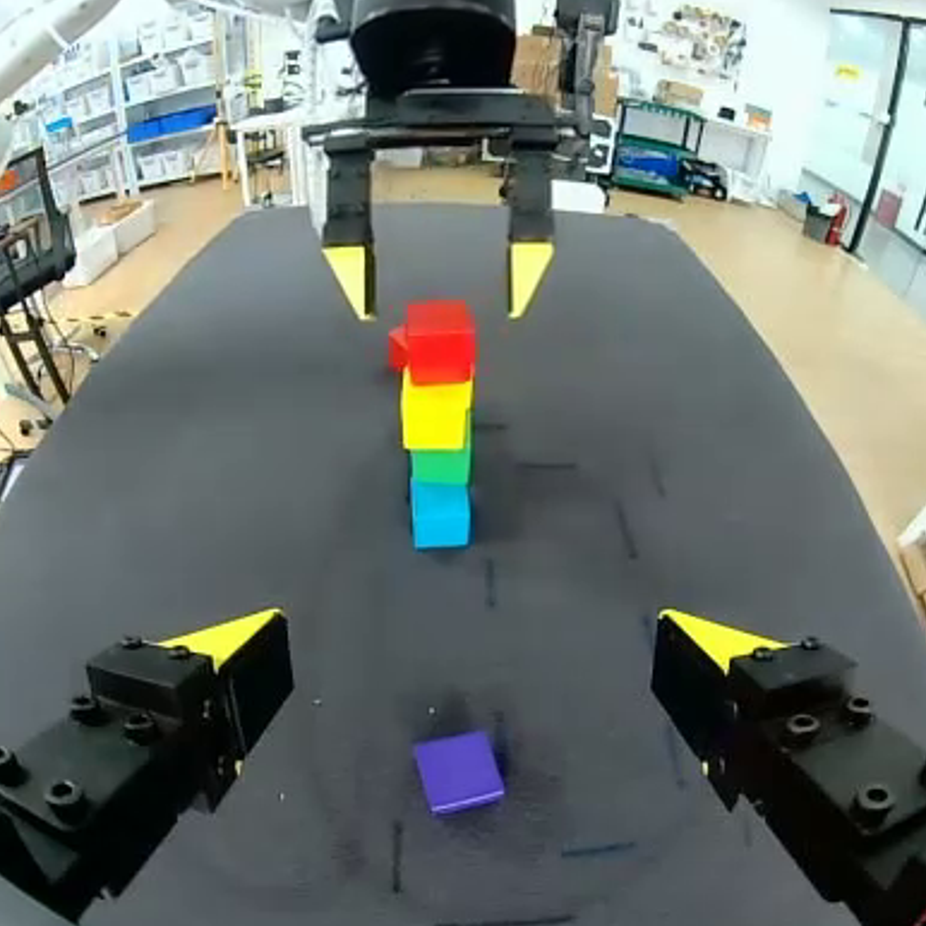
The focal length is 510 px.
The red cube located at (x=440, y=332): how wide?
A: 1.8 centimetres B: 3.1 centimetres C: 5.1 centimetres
B
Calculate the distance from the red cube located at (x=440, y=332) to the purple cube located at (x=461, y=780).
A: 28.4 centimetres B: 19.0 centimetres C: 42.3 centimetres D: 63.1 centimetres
B
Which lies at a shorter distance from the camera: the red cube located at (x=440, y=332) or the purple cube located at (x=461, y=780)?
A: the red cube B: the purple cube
B
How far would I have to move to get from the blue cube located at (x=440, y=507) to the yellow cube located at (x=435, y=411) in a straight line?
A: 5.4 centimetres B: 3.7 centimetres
A
